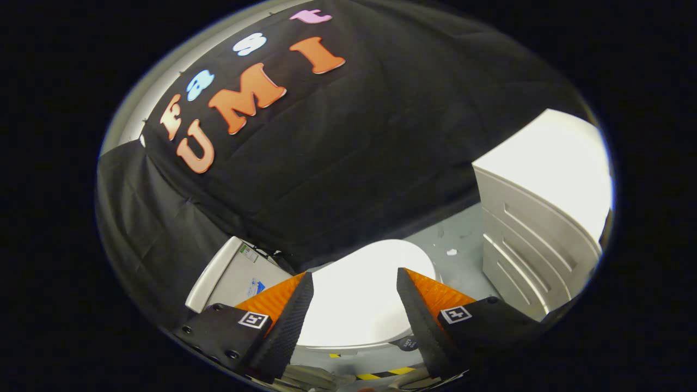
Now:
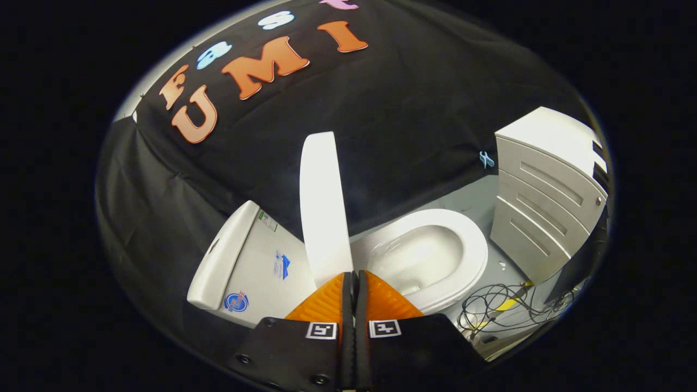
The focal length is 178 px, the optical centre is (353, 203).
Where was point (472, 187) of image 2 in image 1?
[477, 207]
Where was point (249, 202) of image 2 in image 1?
[233, 238]
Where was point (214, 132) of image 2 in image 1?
[213, 165]
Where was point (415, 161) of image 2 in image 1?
[410, 185]
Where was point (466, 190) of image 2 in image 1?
[468, 213]
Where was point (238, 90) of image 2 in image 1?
[226, 124]
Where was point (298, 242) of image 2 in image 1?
[279, 270]
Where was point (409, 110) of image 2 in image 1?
[398, 131]
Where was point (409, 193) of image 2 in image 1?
[406, 216]
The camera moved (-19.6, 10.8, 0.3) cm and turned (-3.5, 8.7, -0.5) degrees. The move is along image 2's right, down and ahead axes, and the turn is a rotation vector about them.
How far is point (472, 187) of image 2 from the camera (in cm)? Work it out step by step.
Same point in image 1: (477, 207)
Lens distortion: too large to triangulate
Depth by eye ≈ 105.1 cm
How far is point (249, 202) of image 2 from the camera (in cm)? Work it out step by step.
Same point in image 1: (233, 238)
Lens distortion: too large to triangulate
Depth by eye ≈ 45.2 cm
